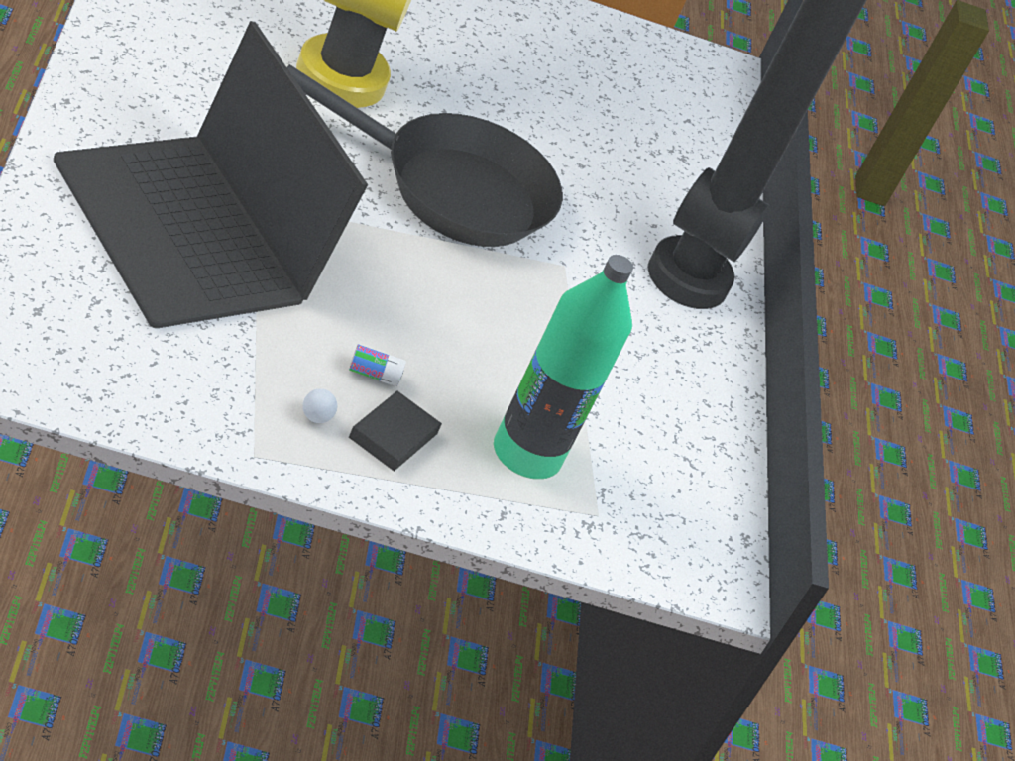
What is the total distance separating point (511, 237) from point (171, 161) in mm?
445

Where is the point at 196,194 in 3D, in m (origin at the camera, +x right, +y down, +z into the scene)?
(-0.386, -0.231, 2.640)

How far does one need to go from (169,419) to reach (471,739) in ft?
3.182

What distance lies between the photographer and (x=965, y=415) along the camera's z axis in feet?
13.433

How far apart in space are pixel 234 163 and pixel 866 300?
1.913 m

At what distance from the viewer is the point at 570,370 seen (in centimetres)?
238.2

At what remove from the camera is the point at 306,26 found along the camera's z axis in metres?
2.992

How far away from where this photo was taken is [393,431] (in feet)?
8.042

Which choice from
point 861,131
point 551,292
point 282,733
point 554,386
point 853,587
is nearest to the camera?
point 554,386

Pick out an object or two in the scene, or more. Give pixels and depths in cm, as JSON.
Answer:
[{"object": "box", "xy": [394, 430], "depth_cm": 245.3}, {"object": "ball", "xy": [319, 405], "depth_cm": 242.2}]

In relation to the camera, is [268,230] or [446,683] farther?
[446,683]

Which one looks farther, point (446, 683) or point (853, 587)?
point (853, 587)

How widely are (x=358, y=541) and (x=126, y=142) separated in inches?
35.48

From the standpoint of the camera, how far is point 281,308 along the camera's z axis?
256.6 cm

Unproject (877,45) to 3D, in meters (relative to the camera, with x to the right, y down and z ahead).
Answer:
(0.867, -0.786, 4.975)

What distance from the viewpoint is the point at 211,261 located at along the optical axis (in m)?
2.564

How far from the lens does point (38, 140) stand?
2.636 meters

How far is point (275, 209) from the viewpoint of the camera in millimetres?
2603
